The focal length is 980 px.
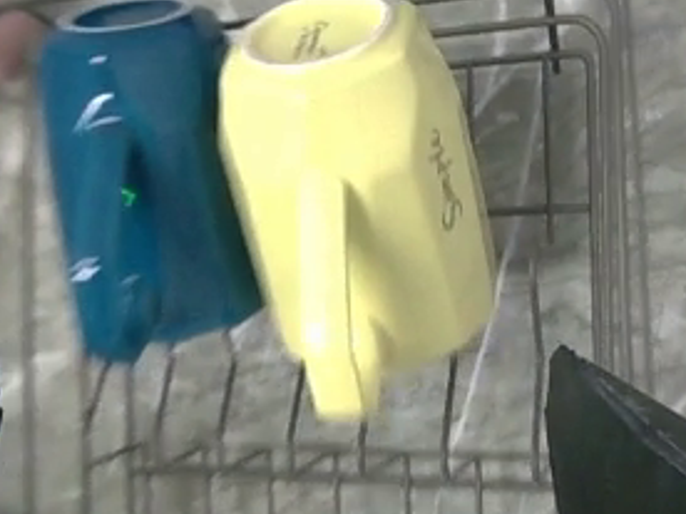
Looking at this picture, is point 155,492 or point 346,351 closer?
point 346,351

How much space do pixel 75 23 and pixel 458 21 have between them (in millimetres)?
169

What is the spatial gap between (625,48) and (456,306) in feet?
0.48

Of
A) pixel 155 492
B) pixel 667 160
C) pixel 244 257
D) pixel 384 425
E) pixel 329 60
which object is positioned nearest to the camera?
pixel 329 60

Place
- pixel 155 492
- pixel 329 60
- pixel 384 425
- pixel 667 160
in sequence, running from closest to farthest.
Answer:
pixel 329 60 → pixel 667 160 → pixel 384 425 → pixel 155 492

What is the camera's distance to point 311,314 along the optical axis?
11.08 inches

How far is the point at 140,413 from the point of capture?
468mm

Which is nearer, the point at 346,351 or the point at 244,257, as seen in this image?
the point at 346,351

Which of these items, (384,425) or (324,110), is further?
(384,425)

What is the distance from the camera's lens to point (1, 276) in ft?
1.63

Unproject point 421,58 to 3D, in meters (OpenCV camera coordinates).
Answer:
(0.023, -0.058, 0.287)

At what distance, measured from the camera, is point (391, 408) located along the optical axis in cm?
42.7

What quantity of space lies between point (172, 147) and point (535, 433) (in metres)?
0.19

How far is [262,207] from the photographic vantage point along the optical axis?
0.30 metres

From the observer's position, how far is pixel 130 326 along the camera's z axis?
12.50 inches

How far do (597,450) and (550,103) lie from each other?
30.4cm

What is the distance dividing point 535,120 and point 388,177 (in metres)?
0.14

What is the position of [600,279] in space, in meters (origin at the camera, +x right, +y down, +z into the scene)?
(0.104, 0.009, 0.400)

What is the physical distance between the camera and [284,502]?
442 millimetres

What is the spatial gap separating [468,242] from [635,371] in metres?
0.12

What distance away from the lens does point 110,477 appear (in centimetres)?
47.2

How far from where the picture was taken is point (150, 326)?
13.10 inches

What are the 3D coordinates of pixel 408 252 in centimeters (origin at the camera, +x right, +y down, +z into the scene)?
(2.0, -0.2, 30.2)
